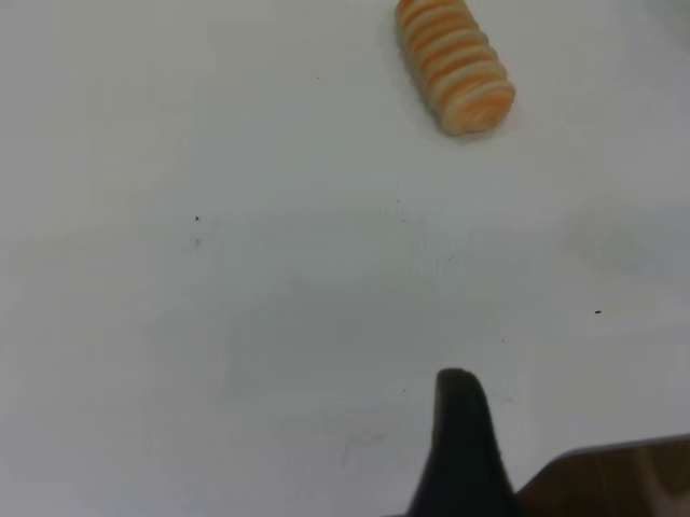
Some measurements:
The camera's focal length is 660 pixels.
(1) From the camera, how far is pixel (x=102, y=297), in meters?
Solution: 0.477
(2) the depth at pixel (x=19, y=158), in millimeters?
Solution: 537
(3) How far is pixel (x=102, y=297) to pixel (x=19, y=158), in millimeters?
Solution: 152
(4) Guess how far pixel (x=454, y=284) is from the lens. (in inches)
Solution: 18.5
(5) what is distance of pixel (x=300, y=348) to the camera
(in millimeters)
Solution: 453
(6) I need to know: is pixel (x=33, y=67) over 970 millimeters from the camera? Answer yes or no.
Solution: No
